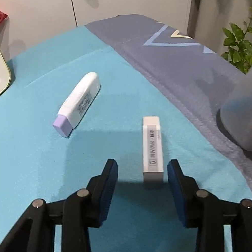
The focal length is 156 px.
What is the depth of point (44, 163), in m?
0.124
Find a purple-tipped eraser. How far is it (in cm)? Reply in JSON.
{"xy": [79, 103], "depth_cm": 14.3}
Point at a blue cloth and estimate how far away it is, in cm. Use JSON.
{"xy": [29, 162], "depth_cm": 12.3}
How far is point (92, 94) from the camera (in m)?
0.163
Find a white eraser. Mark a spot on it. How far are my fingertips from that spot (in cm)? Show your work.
Where the fingertips would meet: pixel (144, 165), depth ≈ 13.1 cm
White eraser: pixel (153, 151), depth ≈ 12.4 cm
Forward = object depth - fingertip depth = 12.4 - 13.1 = -0.7 cm
Right of the fingertips ≈ 0.7 cm
Down from the fingertips ≈ -1.3 cm
Straight-line distance = √(forward² + right² + down²) = √((-0.7)² + 0.7² + (-1.3)²) = 1.6 cm
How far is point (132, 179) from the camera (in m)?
0.119
